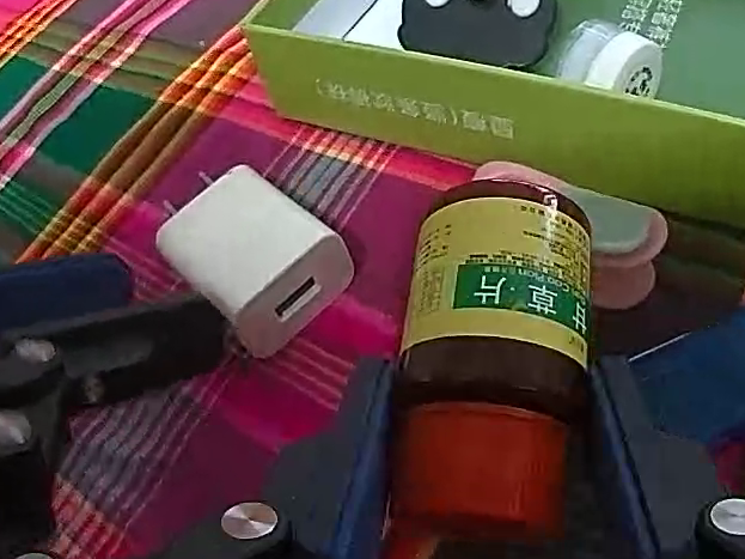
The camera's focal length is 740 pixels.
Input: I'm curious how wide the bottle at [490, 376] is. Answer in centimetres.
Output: around 2.9 cm
